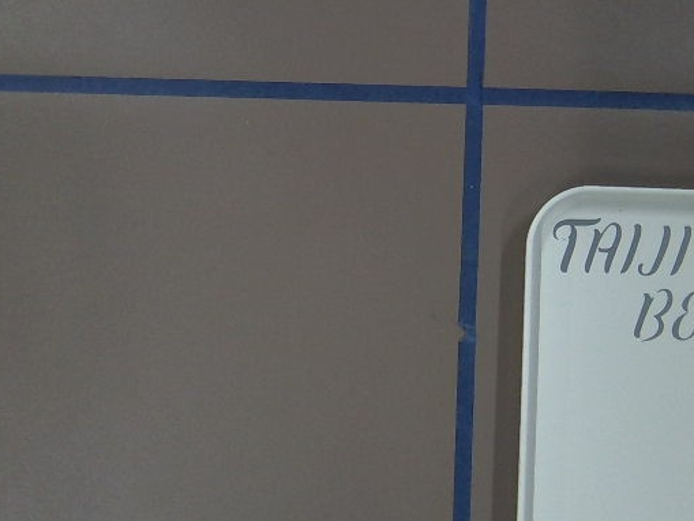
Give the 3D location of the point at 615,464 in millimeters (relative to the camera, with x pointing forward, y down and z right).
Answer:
(358, 116, 153)

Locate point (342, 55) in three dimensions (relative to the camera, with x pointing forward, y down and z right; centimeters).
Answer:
(36.5, -11.8, -0.2)

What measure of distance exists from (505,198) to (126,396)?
0.247 metres

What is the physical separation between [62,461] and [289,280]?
17.0 centimetres

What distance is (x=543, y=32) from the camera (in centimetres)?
36.0

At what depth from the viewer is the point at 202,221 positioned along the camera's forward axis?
14.50 inches

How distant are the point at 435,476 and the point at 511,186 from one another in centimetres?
17.2

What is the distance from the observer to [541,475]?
1.180ft

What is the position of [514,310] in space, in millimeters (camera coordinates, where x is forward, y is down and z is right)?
(362, 29, 96)

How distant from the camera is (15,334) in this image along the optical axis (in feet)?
1.223

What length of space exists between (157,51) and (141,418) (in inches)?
8.38

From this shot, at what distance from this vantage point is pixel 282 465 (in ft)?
1.206

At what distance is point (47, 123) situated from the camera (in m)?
0.371

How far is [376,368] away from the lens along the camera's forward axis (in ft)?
1.198

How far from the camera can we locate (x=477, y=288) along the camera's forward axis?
0.363 m

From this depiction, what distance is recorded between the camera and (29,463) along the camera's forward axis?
373 millimetres

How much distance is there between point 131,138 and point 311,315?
146 mm

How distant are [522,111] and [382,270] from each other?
4.78 inches
